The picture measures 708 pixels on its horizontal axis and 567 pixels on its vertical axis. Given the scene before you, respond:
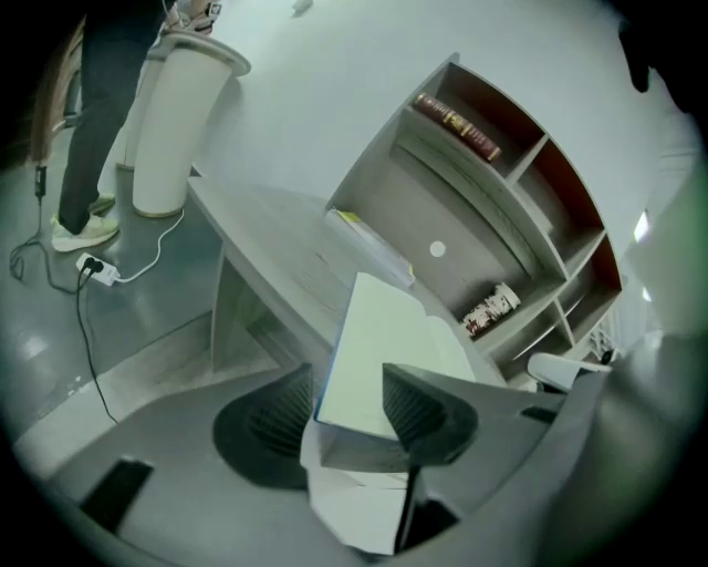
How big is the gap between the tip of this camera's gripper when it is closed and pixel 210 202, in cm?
23.6

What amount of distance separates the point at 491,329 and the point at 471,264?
213mm

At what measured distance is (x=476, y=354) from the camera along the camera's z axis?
1.244 ft

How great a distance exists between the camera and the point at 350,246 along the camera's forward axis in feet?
1.074

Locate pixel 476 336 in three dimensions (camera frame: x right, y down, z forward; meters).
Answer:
(0.395, 0.169, 0.447)

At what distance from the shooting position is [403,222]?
1.615 ft

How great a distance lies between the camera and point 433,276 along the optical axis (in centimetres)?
51.2

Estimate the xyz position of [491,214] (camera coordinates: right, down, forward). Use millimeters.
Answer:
(396, -195, 373)

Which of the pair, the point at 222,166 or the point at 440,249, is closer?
the point at 440,249

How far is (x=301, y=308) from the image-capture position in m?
0.141

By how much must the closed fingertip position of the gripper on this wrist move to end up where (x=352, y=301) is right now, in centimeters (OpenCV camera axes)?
(-0.7, -3.4, 6.5)

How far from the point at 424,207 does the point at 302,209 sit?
0.356 meters

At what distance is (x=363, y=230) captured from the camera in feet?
1.402

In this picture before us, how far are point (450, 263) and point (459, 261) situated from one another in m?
0.028

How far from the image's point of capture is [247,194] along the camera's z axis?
219 millimetres

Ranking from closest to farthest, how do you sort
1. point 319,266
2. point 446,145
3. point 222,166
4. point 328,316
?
point 328,316
point 319,266
point 446,145
point 222,166

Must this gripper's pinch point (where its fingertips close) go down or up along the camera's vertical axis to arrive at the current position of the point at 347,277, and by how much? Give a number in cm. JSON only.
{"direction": "up", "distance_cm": 6.1}

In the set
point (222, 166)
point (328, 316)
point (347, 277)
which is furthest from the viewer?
point (222, 166)

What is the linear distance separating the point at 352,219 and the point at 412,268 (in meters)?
0.229

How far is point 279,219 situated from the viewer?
0.226 metres

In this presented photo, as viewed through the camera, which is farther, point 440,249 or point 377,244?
point 440,249

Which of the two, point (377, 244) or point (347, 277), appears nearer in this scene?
point (347, 277)

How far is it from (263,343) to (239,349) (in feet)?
0.367

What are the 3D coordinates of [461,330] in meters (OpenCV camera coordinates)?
(0.332, 0.144, 0.443)

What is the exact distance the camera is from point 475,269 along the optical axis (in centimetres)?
45.7

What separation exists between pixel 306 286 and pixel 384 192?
44.7cm

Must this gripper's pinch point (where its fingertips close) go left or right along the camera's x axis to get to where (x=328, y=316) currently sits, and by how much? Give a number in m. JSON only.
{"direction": "left", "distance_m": 0.030}
